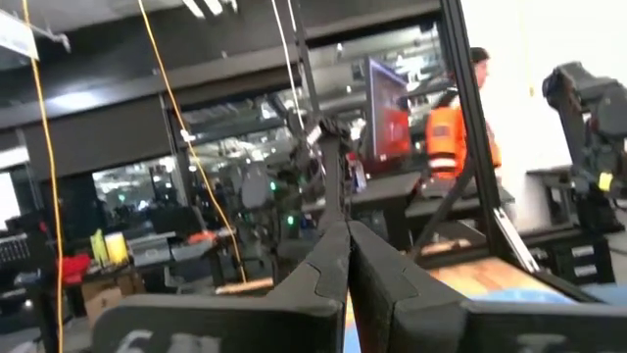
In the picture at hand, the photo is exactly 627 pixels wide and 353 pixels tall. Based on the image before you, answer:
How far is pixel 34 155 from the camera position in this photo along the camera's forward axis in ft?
10.571

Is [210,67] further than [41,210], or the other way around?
[210,67]

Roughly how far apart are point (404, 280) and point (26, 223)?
248.4cm

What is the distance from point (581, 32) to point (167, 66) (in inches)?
150.98

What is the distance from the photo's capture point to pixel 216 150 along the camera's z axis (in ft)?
11.608

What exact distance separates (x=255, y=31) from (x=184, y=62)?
786mm

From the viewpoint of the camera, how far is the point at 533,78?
2.808 metres

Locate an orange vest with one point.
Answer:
[460,127]

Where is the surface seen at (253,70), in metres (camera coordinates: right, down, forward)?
(-0.645, -1.119, 3.228)

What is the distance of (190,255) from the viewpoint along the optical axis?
6.444 ft

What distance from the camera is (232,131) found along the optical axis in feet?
11.530

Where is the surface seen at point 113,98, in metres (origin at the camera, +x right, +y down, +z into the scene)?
(-2.092, -0.835, 3.229)

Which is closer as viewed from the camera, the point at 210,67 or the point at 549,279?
the point at 549,279

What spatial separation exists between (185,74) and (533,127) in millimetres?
3382

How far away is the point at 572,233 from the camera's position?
0.751 metres

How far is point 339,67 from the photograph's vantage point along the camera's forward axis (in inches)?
133.38

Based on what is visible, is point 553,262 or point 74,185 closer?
point 553,262

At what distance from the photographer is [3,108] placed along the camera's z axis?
3.198 metres
